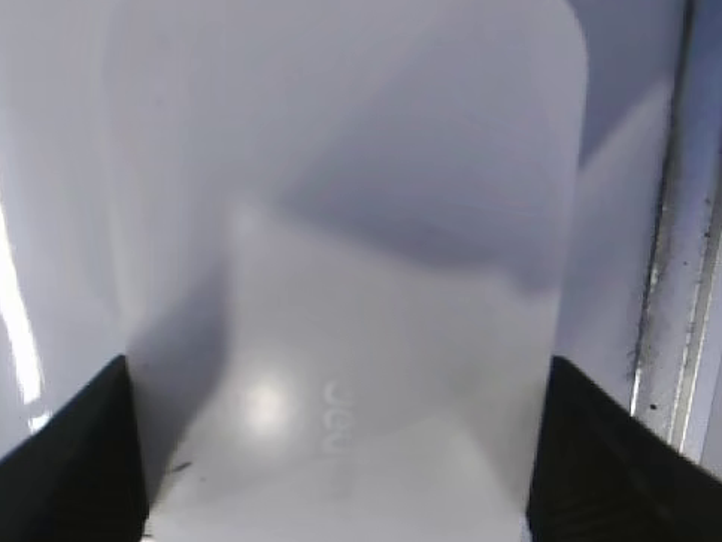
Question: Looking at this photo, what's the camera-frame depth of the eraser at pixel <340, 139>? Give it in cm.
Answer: around 9.0 cm

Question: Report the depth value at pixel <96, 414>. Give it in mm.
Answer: around 95 mm

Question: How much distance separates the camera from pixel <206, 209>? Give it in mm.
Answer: around 94 mm

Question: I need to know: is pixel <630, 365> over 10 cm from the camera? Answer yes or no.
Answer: yes

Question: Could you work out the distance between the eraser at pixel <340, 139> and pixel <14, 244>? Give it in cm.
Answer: around 12.2 cm

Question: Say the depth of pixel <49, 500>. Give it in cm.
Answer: around 7.7 cm

